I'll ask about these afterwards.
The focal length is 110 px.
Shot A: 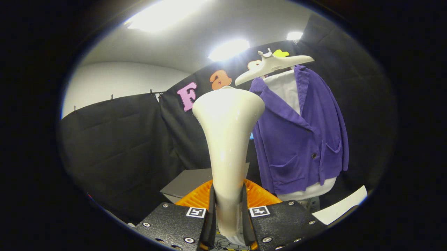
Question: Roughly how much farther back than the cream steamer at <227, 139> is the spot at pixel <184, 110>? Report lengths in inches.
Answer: 40.3 inches

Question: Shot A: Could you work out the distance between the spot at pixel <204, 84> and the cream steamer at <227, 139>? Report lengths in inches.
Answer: 44.0 inches

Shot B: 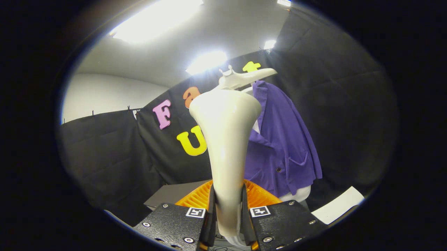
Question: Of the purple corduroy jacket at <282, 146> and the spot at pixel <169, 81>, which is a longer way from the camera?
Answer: the spot at pixel <169, 81>

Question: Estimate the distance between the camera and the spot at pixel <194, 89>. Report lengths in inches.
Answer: 41.7 inches

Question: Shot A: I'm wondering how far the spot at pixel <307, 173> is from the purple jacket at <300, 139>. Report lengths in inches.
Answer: 6.7 inches

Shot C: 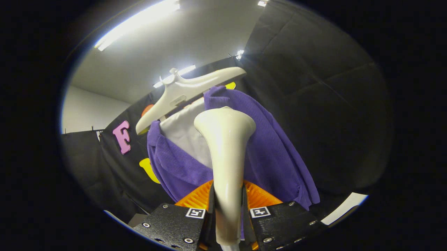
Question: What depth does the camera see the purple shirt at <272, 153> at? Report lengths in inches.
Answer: 8.3 inches

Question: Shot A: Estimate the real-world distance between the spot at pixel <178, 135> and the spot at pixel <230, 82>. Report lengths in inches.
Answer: 32.2 inches

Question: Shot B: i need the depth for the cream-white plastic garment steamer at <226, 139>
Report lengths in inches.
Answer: 4.5 inches

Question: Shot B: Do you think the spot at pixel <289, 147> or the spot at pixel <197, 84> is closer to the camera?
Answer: the spot at pixel <289, 147>

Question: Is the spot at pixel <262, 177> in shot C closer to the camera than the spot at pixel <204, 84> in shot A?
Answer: yes

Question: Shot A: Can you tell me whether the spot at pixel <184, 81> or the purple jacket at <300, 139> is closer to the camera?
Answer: the purple jacket at <300, 139>

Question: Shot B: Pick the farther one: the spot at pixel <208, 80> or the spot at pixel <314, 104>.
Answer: the spot at pixel <208, 80>

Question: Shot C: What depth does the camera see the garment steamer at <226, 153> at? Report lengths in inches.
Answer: 4.6 inches

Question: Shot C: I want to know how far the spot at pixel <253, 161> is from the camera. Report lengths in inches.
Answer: 8.3 inches

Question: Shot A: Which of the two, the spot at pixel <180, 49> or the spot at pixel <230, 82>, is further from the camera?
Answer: the spot at pixel <180, 49>

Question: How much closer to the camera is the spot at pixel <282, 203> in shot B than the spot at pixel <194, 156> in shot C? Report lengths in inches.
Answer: 6.8 inches

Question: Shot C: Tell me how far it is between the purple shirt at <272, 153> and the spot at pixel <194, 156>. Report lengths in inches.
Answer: 6.4 inches

